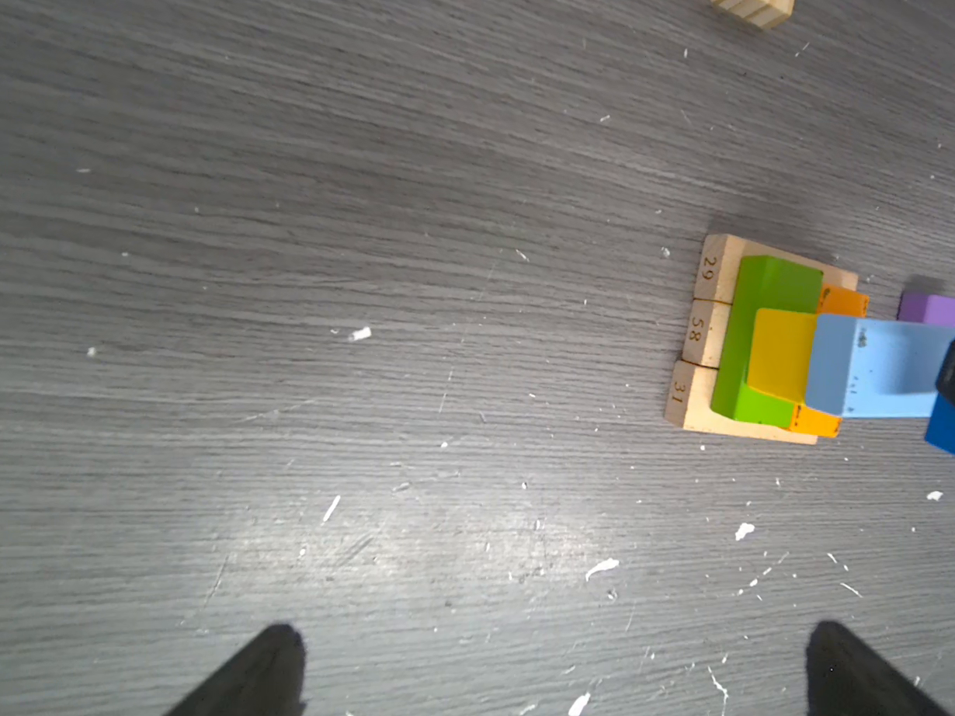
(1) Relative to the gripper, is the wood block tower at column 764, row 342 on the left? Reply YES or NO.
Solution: NO
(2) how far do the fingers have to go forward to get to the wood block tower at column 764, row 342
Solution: 11.1 centimetres
